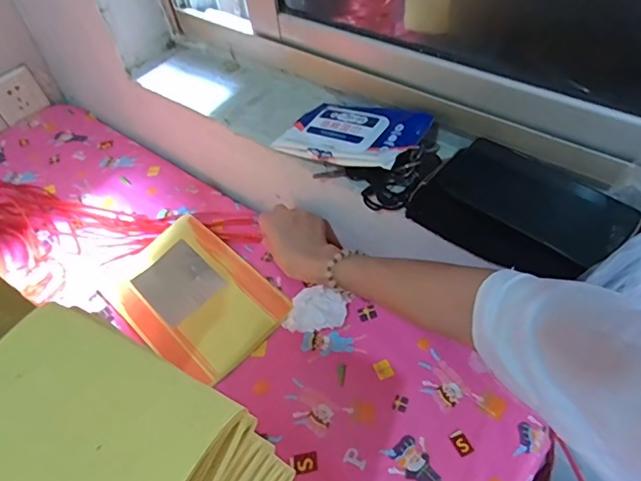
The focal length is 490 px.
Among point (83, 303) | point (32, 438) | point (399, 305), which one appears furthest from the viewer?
point (83, 303)

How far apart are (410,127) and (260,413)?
0.347 metres

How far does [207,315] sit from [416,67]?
381 millimetres

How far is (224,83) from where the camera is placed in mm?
690

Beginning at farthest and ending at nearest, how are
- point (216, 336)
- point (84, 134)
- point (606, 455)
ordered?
1. point (84, 134)
2. point (216, 336)
3. point (606, 455)

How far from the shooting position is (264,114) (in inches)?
25.28

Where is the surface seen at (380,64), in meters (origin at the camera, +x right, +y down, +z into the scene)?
(0.067, -0.198, 0.549)

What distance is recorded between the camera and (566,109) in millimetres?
443

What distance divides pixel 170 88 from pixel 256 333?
1.235ft

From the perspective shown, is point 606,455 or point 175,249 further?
point 175,249

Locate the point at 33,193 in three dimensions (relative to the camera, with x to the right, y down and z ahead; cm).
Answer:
(-46.1, -7.6, 78.4)

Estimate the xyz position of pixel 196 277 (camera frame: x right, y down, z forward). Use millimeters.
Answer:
(-164, 50, 647)

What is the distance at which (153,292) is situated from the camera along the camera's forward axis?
64.1 centimetres

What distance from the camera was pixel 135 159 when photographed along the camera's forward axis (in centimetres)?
81.9

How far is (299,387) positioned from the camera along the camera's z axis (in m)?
0.534

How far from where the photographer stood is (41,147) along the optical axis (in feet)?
2.801

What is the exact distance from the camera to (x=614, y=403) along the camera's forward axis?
0.935 ft

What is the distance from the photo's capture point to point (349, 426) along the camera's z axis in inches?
19.85

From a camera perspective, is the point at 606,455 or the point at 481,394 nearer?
the point at 606,455

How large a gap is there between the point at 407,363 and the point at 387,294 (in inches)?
4.86

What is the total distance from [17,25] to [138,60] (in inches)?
11.88

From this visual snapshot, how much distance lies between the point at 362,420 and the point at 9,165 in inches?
29.01

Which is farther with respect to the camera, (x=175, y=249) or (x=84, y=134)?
(x=84, y=134)
